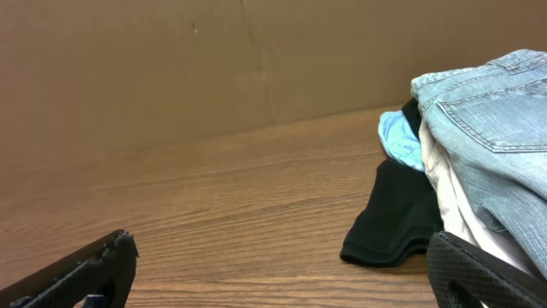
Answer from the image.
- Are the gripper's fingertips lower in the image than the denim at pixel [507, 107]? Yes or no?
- Yes.
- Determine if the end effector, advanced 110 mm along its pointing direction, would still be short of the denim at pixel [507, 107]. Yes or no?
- Yes.
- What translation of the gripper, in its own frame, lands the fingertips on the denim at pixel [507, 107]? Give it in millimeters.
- Right by 243 mm, then down by 42 mm, then forward by 246 mm.
